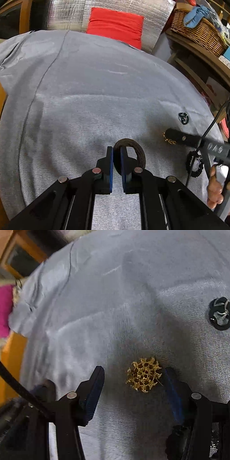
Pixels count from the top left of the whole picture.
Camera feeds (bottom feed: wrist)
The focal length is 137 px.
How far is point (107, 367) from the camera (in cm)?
16.3
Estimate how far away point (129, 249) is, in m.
0.293
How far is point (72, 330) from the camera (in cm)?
24.1
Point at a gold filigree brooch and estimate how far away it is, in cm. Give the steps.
Pixel: (144, 374)
Edge pixels: (132, 388), (156, 359)
Size in the image = sqrt((156 - 132)^2 + (388 - 359)^2) = 38 px
Real size ≈ 3.8 cm
Distance from the camera = focal length * real size / size in the image = 137 * 3.8 / 38 = 13.7 cm
